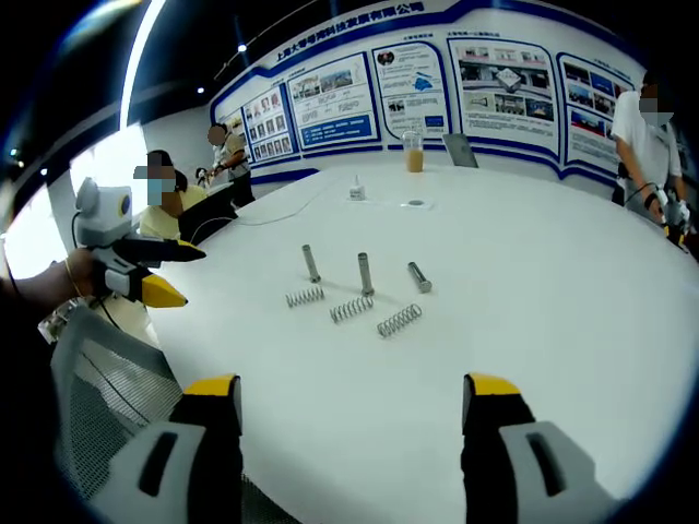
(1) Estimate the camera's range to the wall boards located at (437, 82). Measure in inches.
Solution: Somewhere near 57.0 in.
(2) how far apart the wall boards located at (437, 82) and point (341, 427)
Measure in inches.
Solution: I get 92.9 in.
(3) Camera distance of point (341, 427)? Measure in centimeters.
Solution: Looks like 16.0 cm.
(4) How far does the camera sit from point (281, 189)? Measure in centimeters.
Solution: 96.9 cm, roughly.
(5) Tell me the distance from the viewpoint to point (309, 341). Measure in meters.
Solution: Estimated at 0.246 m.
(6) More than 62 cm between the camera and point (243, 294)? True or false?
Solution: false
